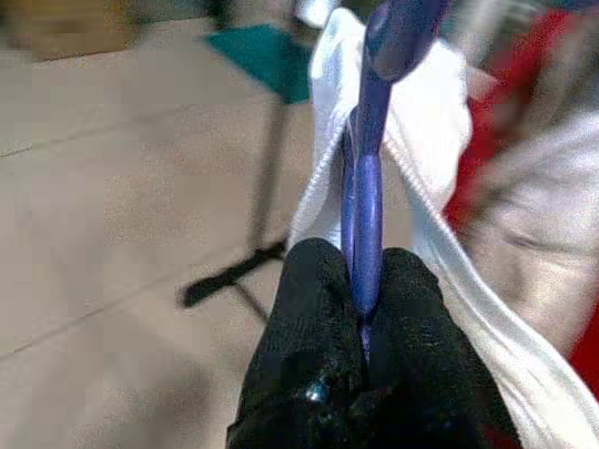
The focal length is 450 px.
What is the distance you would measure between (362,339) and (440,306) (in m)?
0.014

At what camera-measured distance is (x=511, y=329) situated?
11.4 centimetres

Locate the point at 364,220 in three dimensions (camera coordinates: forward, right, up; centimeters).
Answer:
(7.9, 1.2, 0.1)

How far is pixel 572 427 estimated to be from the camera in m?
0.109

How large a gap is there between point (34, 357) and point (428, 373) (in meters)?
1.005

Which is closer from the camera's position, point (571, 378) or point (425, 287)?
point (425, 287)

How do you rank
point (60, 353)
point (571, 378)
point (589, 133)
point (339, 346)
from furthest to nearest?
point (60, 353) → point (589, 133) → point (571, 378) → point (339, 346)

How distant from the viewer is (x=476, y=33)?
94.2 cm

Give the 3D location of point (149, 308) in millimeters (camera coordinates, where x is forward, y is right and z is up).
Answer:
(979, -327, -184)

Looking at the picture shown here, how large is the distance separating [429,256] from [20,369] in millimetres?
969

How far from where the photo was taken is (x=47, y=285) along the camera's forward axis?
0.969 meters

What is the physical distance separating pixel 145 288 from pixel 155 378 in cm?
21.0

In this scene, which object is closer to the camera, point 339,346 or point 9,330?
point 339,346

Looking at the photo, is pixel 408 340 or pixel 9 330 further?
pixel 9 330

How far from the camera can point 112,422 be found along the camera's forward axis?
832 millimetres

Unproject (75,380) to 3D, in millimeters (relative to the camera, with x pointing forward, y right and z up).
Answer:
(864, -428, -300)

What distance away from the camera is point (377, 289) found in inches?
3.01

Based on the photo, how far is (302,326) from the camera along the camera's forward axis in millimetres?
65

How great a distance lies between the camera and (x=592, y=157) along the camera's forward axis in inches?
12.47

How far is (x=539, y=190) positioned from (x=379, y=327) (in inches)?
12.94

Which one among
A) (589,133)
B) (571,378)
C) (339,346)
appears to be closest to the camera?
(339,346)

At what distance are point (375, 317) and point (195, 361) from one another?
36.05 inches

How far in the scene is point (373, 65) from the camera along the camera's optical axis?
0.068 m
